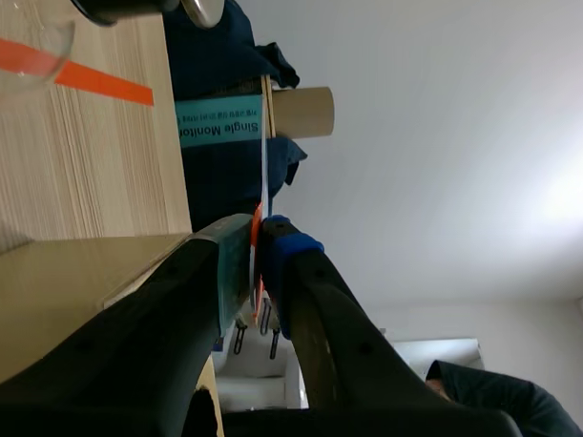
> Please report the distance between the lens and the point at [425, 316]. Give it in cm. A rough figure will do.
243 centimetres
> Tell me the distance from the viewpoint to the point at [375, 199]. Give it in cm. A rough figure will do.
151 centimetres
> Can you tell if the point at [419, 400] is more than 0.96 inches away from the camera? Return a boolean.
True
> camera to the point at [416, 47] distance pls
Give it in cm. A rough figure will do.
97 centimetres
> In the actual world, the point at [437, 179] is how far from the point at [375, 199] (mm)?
247 millimetres
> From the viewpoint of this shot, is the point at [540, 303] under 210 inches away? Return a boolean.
True
